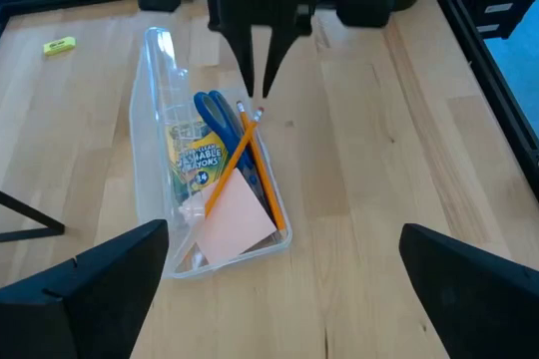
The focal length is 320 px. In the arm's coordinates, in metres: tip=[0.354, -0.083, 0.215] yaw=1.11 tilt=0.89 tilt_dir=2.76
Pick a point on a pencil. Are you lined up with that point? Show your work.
Pencil: at (267, 184)
Spot straight below the gripper: (289, 325)
Gap right in the image ~ -0.017 m
Gap up in the image ~ 0.141 m
Image right, in the arm's axes = (cos(yaw), sin(yaw)) = (cos(1.11), sin(1.11)) = (0.445, 0.896)
Image up, in the arm's axes = (-sin(yaw), cos(yaw)) = (-0.896, 0.445)
Move = gap right * image right + gap up * image up = -0.017 * (0.445, 0.896) + 0.141 * (-0.896, 0.445) = (-0.134, 0.048) m
New position = tip + move = (0.354, -0.083) + (-0.134, 0.048) = (0.220, -0.035) m
Length of the move = sqrt((-0.134)**2 + 0.048**2) = 0.142 m
Lined up (within 0.02 m)? 0.142 >= 0.02, so no
